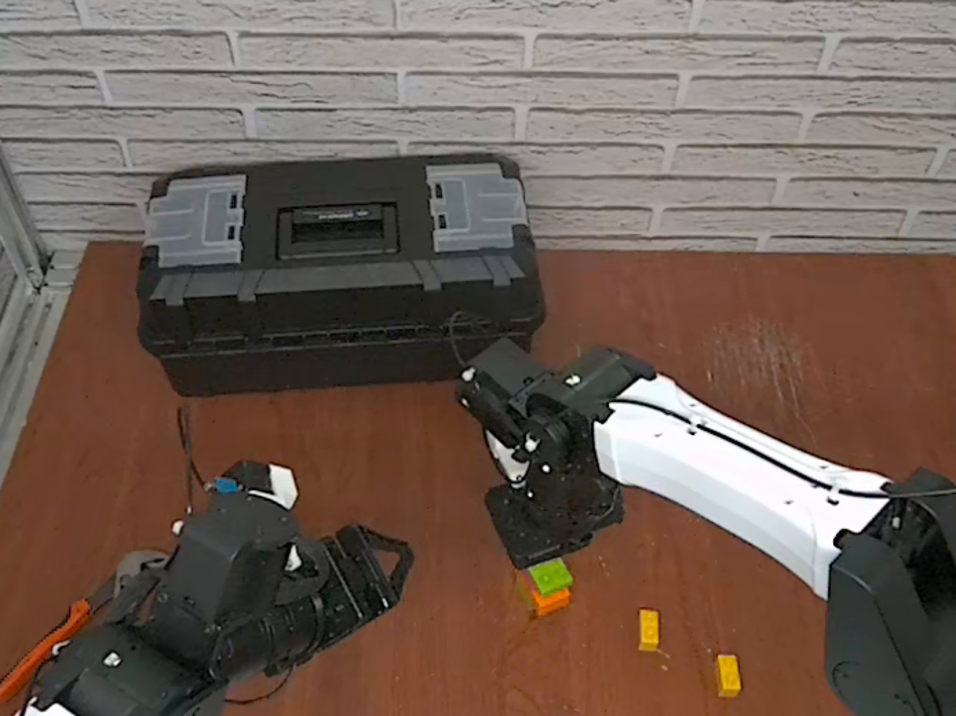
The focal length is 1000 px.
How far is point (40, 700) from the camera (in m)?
0.54
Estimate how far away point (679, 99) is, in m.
1.09
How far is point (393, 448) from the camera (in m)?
1.05
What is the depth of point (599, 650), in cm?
92.2
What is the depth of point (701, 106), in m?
1.10
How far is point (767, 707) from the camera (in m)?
0.90
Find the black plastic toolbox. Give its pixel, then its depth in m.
(382, 267), 0.983 m
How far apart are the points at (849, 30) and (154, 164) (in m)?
0.78
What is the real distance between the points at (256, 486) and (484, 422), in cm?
17.7
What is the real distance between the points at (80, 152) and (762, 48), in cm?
76.5
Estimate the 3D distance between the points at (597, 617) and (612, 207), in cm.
50.9
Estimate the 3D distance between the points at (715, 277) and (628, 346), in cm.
16.6
